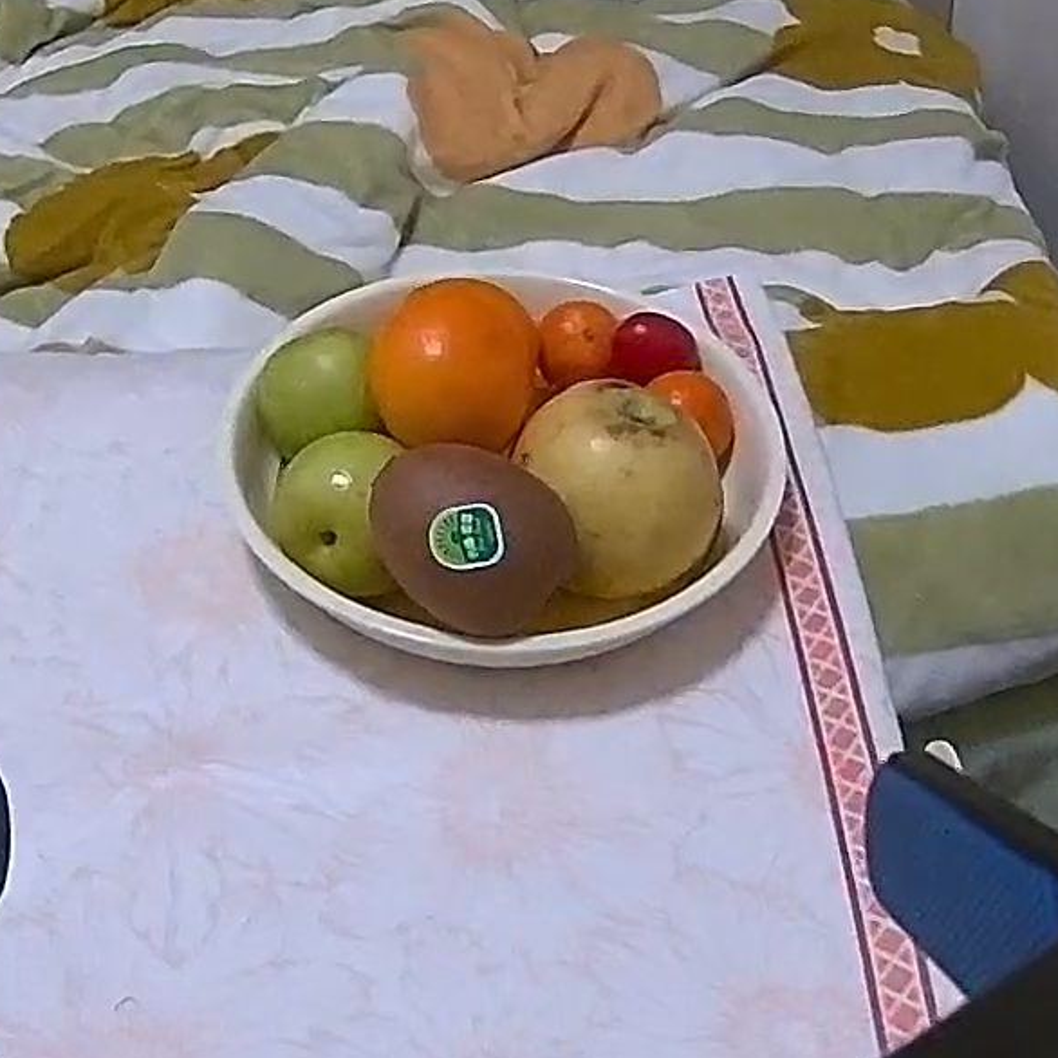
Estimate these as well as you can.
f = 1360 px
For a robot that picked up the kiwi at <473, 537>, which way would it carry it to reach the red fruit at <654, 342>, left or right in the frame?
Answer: Right.
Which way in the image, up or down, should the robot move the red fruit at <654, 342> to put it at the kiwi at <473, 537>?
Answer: Down.
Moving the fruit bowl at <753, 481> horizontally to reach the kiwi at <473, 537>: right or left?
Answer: Left.
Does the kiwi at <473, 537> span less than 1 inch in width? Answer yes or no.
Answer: No.
